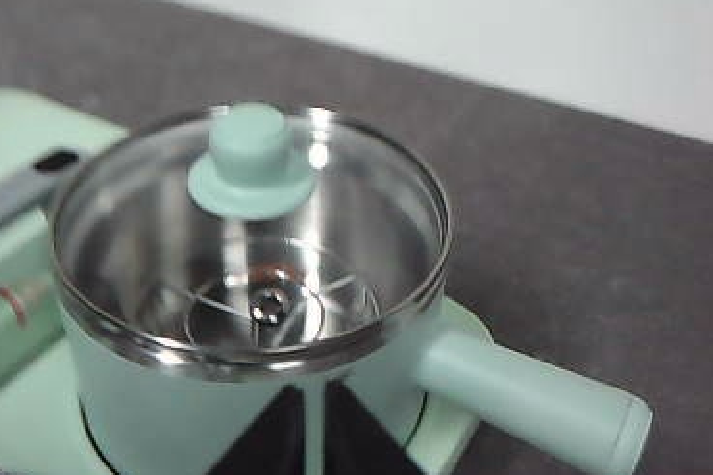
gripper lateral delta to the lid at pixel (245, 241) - 3.1 cm to the left.
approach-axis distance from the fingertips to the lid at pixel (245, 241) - 27.1 cm.
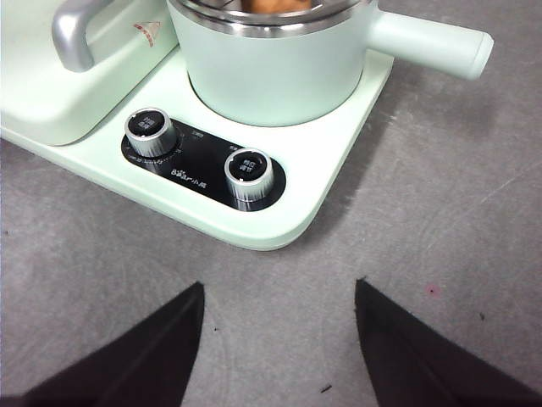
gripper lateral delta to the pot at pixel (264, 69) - 1.0 cm to the left.
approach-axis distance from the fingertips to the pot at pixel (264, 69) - 17.1 cm.
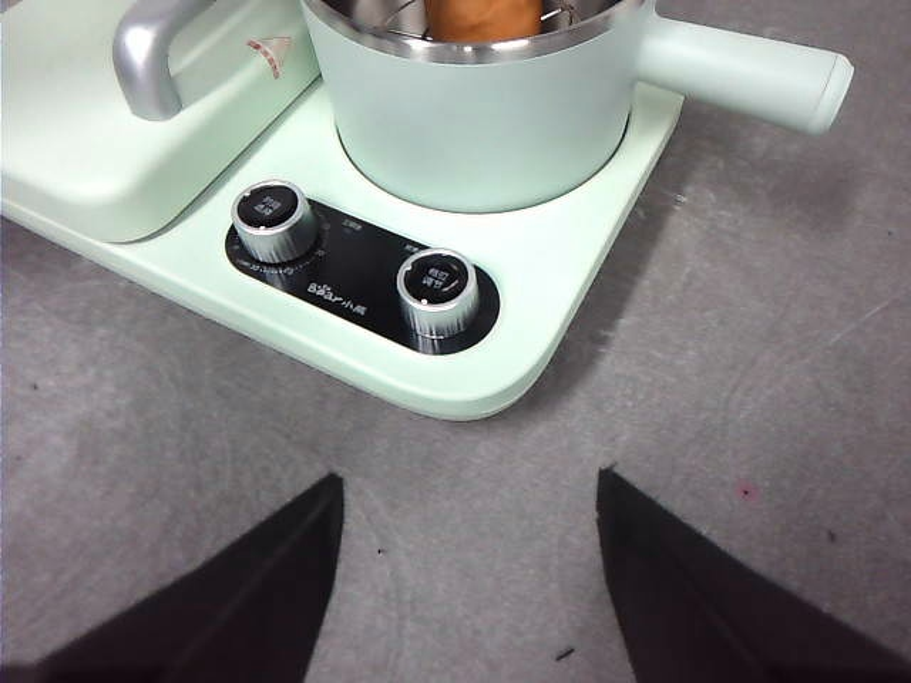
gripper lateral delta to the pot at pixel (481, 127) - 0.6 cm to the right.
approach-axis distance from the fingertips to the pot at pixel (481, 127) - 17.4 cm.
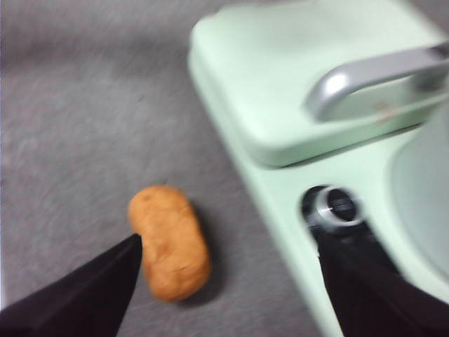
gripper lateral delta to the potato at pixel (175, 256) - 4.1 cm to the left.
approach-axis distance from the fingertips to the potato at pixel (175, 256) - 8.8 cm.
